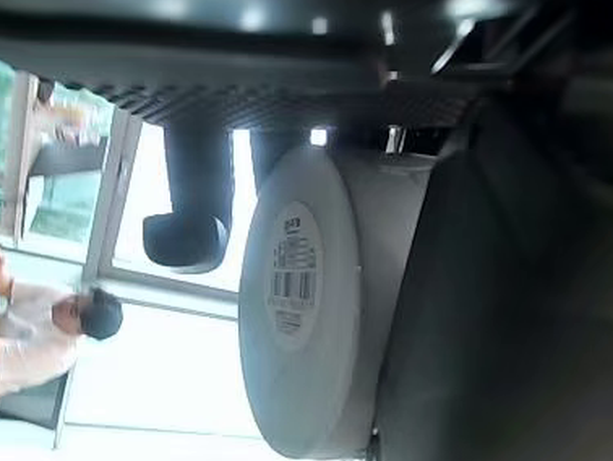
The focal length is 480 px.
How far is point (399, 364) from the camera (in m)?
0.068
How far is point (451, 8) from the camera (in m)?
0.048
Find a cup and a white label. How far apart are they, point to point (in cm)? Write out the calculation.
Cup: pixel (310, 390), depth ≈ 8.7 cm
White label: pixel (294, 278), depth ≈ 9.3 cm
Offset in the image plane ≈ 2.0 cm
Depth offset = 9.3 - 8.7 = 0.6 cm
Straight-line distance = √(offset in the image plane² + depth offset²) = √(2.0² + 0.6²) = 2.1 cm
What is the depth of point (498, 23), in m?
0.050
